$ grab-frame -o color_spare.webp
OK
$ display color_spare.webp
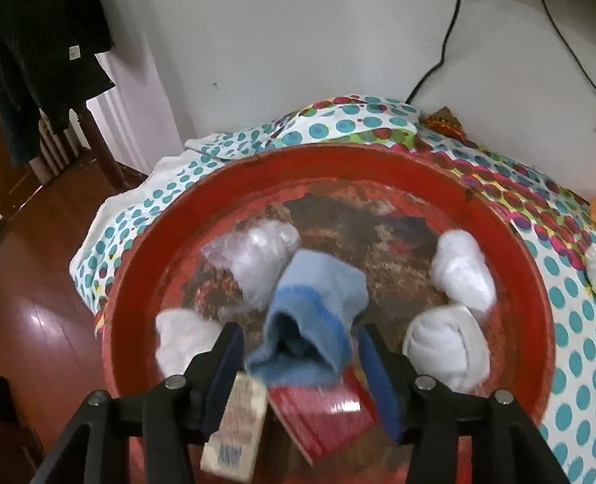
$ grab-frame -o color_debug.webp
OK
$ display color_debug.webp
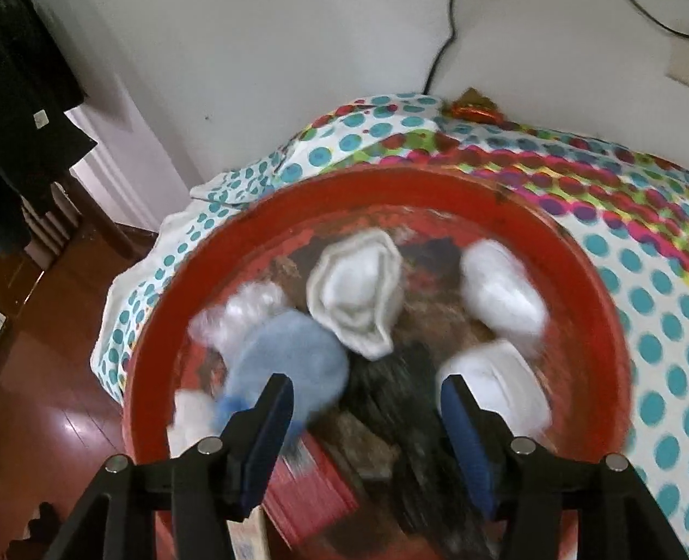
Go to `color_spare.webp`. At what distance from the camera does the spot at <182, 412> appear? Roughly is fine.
63 mm
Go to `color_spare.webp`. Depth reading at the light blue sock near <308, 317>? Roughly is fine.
111 mm
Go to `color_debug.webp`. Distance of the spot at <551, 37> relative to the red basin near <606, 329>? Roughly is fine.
309 mm
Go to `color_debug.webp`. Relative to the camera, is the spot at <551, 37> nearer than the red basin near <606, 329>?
No
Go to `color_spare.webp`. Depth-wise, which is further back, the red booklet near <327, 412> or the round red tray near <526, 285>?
The round red tray
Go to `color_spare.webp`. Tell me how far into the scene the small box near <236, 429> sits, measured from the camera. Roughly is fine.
119 mm
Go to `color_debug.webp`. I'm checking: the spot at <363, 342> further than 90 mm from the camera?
Yes
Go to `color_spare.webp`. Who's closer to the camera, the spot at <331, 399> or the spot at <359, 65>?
The spot at <331, 399>
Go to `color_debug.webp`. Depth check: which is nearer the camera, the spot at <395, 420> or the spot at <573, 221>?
The spot at <395, 420>
